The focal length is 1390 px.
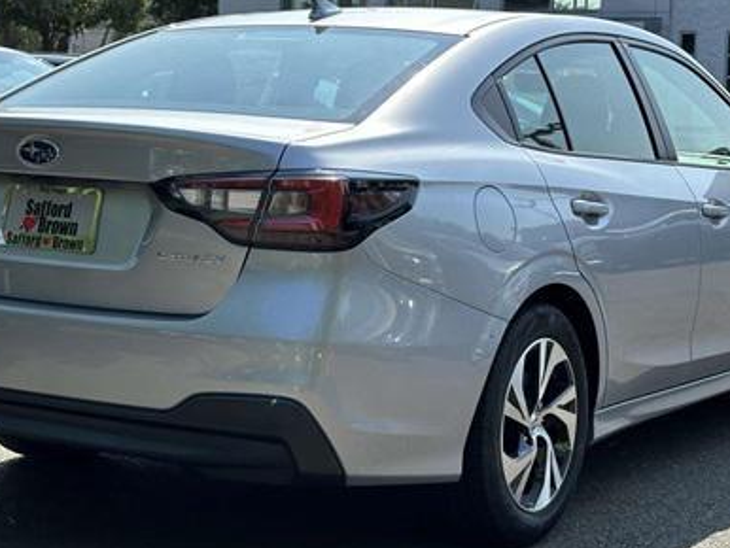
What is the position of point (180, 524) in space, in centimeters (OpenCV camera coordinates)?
(-58, 79, 441)

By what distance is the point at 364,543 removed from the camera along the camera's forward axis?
14.1 ft

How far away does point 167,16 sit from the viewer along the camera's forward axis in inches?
2717

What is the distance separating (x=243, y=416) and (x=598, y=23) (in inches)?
98.4

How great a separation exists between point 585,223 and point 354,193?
111 centimetres

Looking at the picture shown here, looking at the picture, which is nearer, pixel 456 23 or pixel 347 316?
pixel 347 316

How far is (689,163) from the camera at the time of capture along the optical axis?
528 centimetres

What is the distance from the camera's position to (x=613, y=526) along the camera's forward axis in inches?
180

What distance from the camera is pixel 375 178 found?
3622 millimetres

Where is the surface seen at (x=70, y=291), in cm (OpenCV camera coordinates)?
(-78, 5, 368)

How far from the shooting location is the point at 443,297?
12.3ft

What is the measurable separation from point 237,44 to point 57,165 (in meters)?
1.06

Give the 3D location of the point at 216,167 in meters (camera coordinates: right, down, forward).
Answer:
(-0.38, -0.27, 3.55)

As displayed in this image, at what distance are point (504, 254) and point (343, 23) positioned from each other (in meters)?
1.16

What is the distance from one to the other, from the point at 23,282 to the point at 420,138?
1165 millimetres

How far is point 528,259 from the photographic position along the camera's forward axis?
4.06 meters

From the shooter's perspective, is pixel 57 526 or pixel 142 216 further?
pixel 57 526

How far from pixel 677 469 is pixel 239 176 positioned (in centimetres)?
252

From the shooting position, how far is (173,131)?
363 centimetres

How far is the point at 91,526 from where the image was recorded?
14.3 feet
